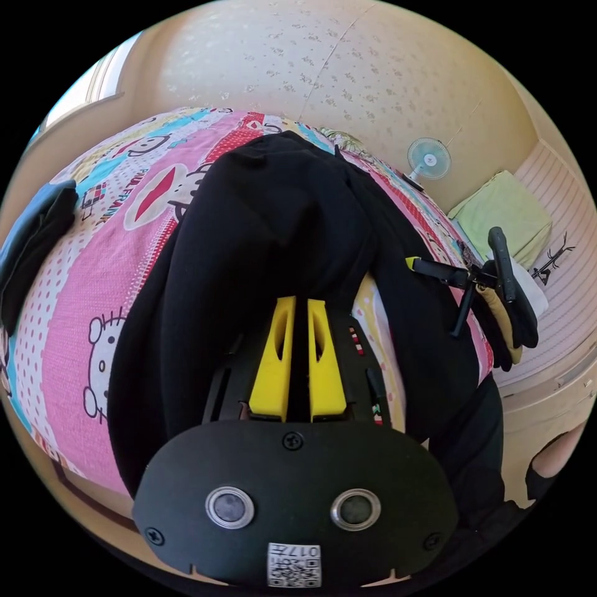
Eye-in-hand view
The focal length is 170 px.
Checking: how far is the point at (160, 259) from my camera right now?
around 14.7 centimetres
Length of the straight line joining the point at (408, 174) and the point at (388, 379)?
around 227.9 centimetres
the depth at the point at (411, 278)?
around 24.8 centimetres
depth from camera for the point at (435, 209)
around 112.2 centimetres
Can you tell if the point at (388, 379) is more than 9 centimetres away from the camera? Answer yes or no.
yes
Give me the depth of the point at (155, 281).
around 13.8 centimetres
